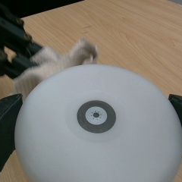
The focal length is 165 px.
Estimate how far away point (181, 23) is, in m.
0.387
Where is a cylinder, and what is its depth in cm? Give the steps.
Location: (98, 125)
Opposite edges: (16, 123), (180, 123)
Apparent span = 180 - 16 = 164 px
Actual span ≈ 7.5 cm
Distance = focal length * actual span / apparent span = 165 * 7.5 / 164 = 7.5 cm
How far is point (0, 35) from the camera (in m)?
0.146
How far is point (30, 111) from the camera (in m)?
0.076
